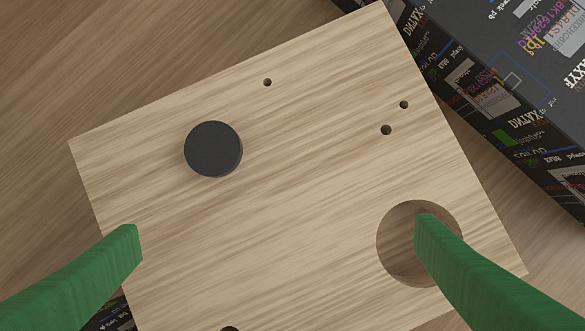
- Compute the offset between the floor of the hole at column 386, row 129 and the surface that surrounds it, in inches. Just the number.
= 0.4
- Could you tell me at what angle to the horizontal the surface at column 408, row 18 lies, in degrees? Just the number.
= 90
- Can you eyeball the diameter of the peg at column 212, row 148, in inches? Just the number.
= 1.0
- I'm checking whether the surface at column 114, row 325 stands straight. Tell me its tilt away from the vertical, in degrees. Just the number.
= 0
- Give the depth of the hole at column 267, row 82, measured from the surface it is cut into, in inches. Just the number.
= 0.3
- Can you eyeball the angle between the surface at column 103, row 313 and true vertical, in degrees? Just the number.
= 0
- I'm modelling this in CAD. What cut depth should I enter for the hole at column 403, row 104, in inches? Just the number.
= 0.3
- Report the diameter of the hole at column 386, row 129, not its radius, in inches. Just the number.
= 0.2
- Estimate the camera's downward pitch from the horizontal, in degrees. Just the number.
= 83
